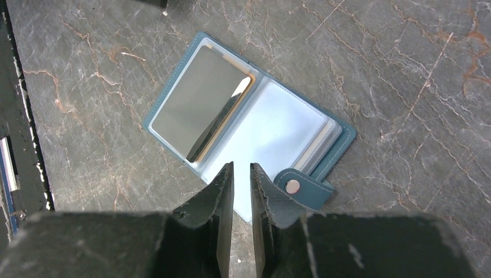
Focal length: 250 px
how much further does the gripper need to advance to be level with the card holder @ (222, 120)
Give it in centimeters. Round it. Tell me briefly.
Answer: Around 6 centimetres forward.
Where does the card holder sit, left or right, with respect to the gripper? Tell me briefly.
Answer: My answer: left.
